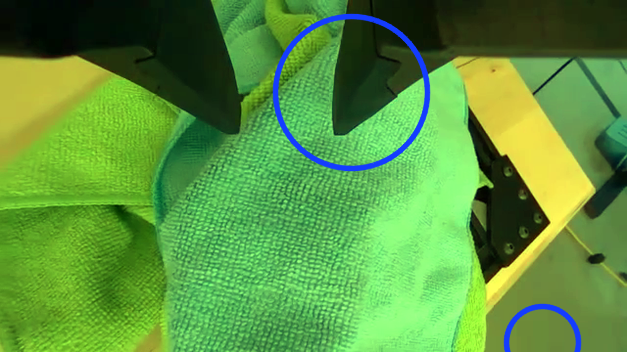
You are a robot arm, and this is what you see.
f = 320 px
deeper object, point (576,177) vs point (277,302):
point (576,177)
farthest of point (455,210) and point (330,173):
point (455,210)
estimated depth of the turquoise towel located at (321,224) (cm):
10.7
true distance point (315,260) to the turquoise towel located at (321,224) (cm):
1.2
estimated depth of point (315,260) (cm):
10.4
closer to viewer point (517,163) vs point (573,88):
point (517,163)
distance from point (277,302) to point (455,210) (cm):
11.3
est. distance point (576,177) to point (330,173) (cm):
29.6
